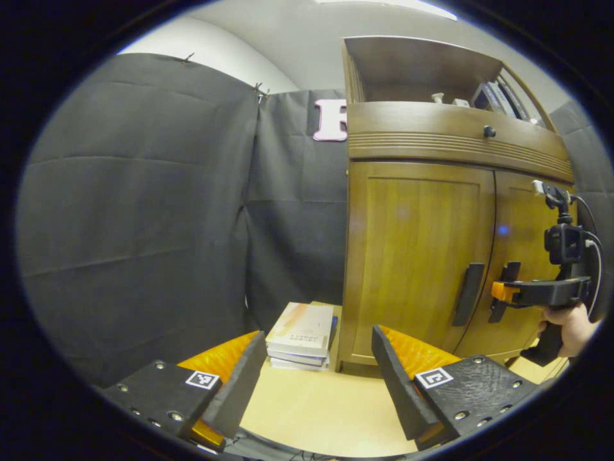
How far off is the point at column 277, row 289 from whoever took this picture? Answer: The point at column 277, row 289 sits about 1055 mm away.
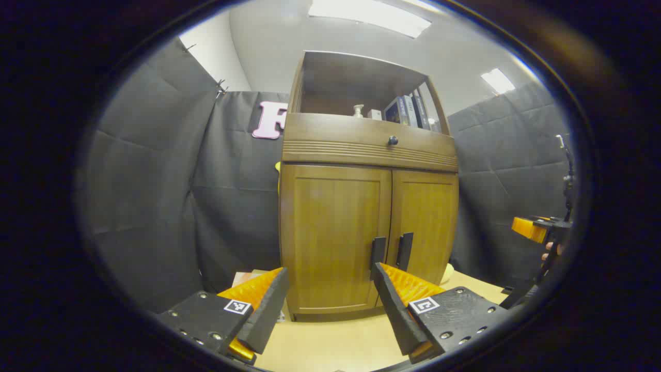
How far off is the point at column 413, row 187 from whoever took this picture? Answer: The point at column 413, row 187 sits about 340 mm away.
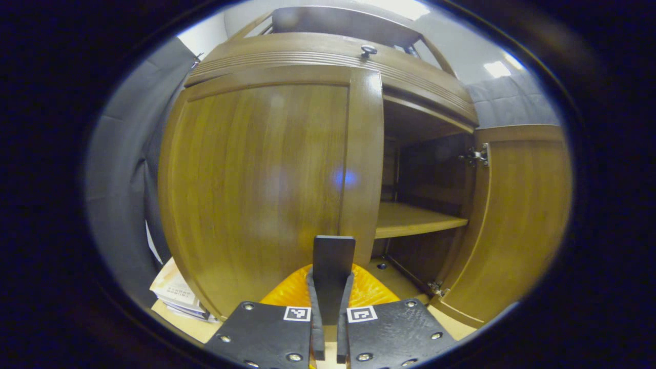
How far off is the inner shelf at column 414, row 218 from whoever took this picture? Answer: The inner shelf at column 414, row 218 sits about 305 mm away.
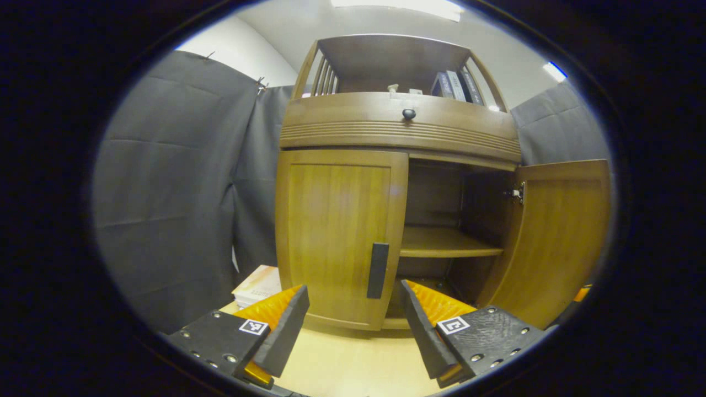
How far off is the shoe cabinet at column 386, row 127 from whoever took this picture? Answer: The shoe cabinet at column 386, row 127 sits about 327 mm away.
